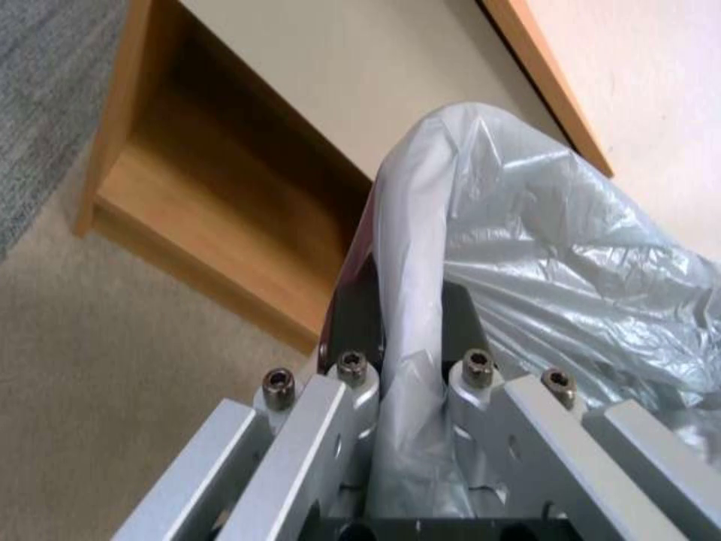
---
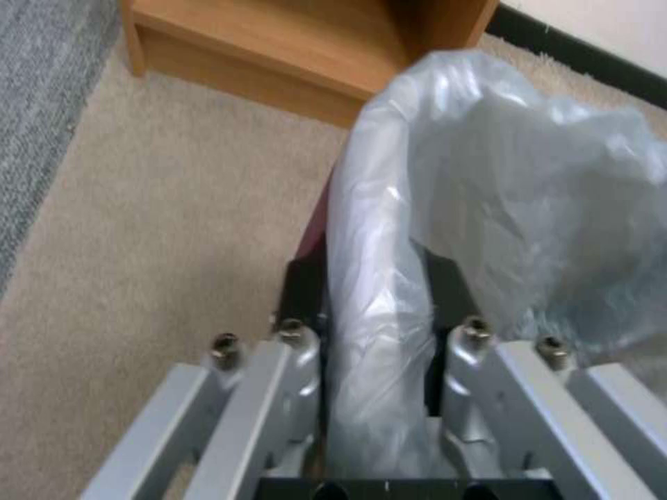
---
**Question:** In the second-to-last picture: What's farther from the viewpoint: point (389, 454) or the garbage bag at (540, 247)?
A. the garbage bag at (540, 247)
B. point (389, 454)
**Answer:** A.

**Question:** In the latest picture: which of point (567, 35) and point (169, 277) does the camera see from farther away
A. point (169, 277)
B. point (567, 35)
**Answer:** B.

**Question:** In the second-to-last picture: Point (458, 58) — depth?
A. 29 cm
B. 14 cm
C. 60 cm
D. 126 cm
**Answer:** A.

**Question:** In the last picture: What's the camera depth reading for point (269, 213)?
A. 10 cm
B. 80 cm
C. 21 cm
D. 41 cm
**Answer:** D.

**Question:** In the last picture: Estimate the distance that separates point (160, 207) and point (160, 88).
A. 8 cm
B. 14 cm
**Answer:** B.

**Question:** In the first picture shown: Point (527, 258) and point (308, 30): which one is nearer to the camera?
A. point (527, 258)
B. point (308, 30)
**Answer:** A.

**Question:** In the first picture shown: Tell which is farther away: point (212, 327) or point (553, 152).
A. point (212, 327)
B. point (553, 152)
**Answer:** A.

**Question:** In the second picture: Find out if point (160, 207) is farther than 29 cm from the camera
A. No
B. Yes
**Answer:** B.

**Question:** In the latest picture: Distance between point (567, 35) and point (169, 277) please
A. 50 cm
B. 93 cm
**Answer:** B.

